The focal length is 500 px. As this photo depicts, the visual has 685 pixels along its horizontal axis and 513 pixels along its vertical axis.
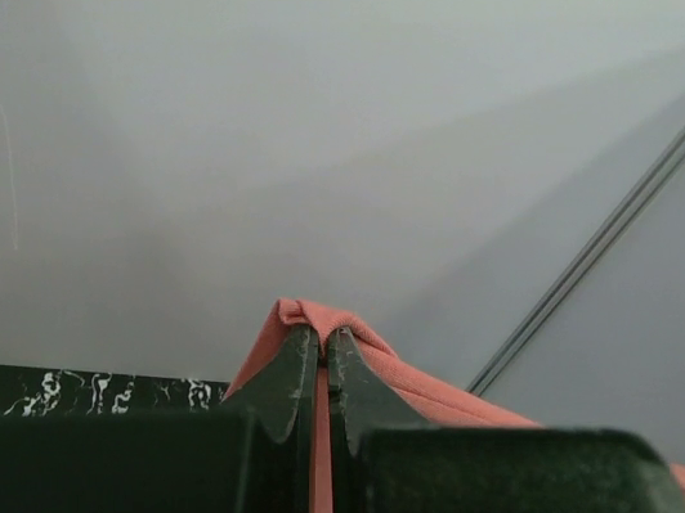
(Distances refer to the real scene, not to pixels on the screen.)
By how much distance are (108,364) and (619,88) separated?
940 mm

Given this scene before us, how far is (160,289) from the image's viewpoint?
2.495ft

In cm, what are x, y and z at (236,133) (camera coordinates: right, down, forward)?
(-13.7, -15.9, 64.8)

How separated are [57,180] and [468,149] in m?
0.574

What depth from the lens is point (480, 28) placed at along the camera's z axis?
0.669 meters

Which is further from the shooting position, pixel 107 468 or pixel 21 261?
pixel 21 261

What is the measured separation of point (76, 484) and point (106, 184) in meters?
0.677

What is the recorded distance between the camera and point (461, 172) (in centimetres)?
80.2

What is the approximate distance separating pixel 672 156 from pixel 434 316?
1.674ft

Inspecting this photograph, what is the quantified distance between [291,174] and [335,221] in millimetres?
114

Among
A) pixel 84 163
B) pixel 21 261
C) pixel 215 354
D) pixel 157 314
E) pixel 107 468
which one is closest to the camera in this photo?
pixel 107 468

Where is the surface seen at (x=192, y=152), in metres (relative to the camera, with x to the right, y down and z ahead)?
(-0.193, -0.134, 0.644)

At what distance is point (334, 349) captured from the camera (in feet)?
0.396

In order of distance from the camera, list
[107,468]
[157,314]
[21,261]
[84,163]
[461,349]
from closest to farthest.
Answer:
[107,468] → [84,163] → [21,261] → [157,314] → [461,349]

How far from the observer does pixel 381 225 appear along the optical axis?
32.14 inches

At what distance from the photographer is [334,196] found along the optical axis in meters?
0.753

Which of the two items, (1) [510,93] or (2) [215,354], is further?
(2) [215,354]

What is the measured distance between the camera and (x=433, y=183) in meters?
0.796

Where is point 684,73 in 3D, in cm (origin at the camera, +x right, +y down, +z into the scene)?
(55.1, -29.5, 82.3)

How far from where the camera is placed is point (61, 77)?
547 mm

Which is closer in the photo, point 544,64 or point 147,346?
point 544,64

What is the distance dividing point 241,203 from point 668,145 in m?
0.760

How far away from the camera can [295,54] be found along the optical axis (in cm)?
61.3
